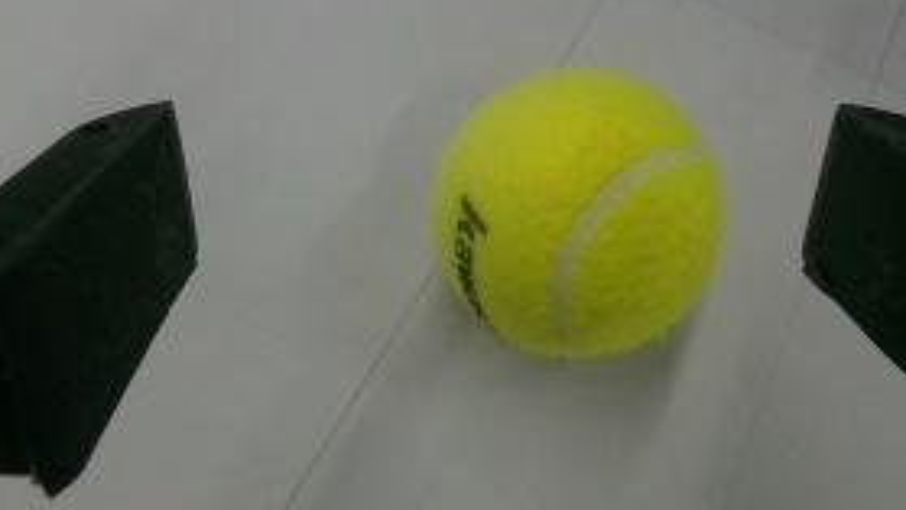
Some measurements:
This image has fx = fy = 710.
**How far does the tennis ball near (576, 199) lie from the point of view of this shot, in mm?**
137

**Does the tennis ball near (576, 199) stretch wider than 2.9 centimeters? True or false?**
true

